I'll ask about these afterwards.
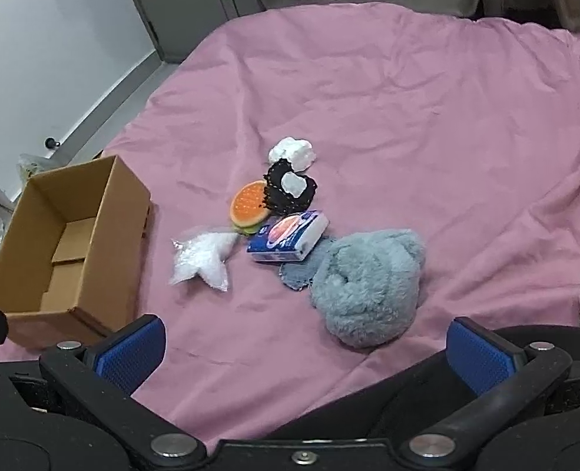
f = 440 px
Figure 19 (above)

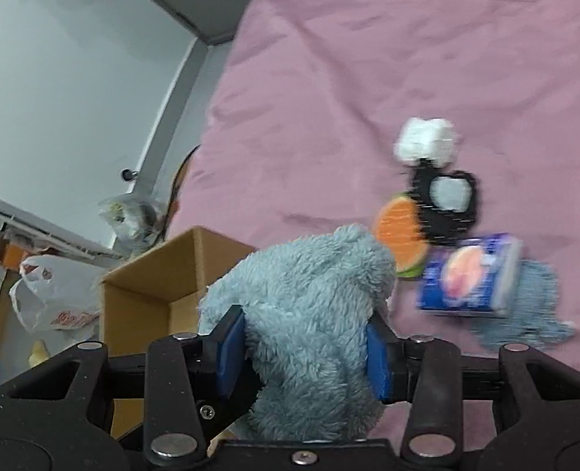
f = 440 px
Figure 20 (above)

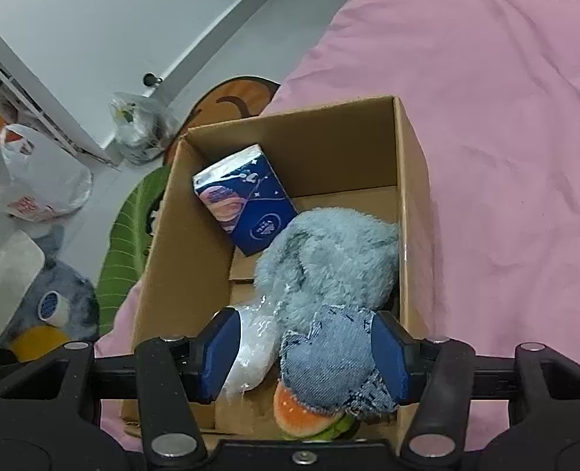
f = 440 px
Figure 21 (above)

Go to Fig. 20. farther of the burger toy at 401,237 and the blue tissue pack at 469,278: The burger toy.
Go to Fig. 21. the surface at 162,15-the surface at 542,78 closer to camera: The surface at 542,78.
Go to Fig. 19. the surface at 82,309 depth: 360 millimeters.
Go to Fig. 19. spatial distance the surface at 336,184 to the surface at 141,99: 1428 millimeters.
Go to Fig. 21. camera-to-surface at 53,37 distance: 977 millimeters.
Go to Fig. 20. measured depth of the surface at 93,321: 1435 millimeters.
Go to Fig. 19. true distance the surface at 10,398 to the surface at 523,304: 350 millimeters.
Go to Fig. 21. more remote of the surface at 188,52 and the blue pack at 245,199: The surface at 188,52.
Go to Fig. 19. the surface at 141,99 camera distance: 1639 millimeters.
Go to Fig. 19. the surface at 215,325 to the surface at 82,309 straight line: 127 millimeters.
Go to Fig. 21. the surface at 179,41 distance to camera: 1300 millimeters.
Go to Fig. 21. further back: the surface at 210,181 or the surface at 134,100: The surface at 134,100.
